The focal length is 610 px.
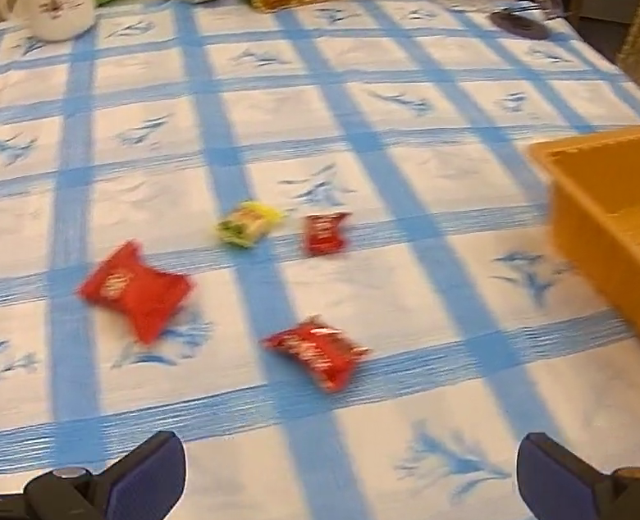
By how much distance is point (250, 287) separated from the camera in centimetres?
36.6

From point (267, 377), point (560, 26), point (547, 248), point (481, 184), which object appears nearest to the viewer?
point (267, 377)

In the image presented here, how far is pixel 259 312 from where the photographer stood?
0.354m

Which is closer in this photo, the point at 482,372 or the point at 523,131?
the point at 482,372

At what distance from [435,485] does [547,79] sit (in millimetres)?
510

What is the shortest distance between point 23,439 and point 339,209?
0.255m

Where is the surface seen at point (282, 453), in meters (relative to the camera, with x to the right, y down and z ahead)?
(-0.019, 0.094, 0.289)

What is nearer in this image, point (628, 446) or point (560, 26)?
point (628, 446)

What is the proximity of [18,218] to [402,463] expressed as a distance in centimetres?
30.6

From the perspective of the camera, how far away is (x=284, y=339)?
0.329 m

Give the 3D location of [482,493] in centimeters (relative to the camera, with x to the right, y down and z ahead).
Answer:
(8.0, 11.5, 27.9)

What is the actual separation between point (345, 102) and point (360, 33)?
171 millimetres

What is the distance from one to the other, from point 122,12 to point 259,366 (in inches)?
21.10

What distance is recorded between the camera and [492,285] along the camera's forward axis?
15.16 inches

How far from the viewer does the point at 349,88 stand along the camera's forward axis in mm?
557

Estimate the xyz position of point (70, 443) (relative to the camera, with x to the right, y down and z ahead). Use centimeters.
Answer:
(-12.7, 9.0, 28.1)

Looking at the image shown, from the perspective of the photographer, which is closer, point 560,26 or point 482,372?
point 482,372

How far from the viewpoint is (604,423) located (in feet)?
1.025

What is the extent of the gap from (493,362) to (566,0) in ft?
3.759

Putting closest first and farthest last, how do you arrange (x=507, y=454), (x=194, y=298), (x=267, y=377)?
1. (x=507, y=454)
2. (x=267, y=377)
3. (x=194, y=298)

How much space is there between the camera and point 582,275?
15.74 inches

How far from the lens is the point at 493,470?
28.9cm

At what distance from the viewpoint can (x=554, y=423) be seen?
1.020 ft
